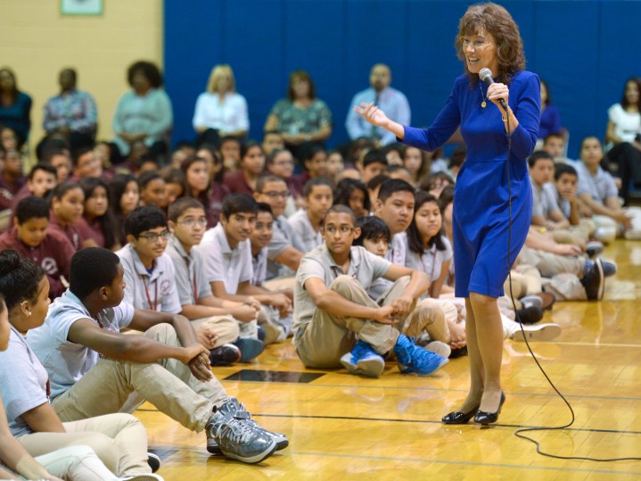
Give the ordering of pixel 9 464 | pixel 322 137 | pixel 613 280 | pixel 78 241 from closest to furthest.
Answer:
pixel 9 464
pixel 78 241
pixel 613 280
pixel 322 137

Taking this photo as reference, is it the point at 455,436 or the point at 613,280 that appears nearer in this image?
the point at 455,436

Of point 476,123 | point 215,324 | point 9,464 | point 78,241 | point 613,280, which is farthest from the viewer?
point 613,280

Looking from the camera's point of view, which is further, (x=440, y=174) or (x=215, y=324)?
(x=440, y=174)

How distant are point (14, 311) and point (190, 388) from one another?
859 mm

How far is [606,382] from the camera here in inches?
283

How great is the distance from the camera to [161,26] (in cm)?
1939

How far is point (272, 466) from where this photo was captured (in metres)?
5.33

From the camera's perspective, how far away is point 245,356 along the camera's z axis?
26.0ft

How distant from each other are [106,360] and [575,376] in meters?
2.93

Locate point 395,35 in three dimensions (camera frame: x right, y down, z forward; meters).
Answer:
(0.89, -2.43, 19.02)

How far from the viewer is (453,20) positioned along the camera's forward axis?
1875cm

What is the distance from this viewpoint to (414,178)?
14298 mm

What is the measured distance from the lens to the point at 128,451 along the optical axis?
15.5ft

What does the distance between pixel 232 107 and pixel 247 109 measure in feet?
5.43

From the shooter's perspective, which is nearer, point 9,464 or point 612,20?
point 9,464

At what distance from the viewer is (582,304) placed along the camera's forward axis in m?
10.5

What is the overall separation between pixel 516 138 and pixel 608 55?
13236mm

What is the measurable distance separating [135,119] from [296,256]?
8.30 m

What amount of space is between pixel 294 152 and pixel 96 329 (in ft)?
40.9

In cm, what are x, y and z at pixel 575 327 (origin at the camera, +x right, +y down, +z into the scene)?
(148, 50, 933)

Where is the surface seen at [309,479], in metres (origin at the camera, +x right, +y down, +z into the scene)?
(-0.03, 0.76, 5.09)

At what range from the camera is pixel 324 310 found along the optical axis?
7.48 meters
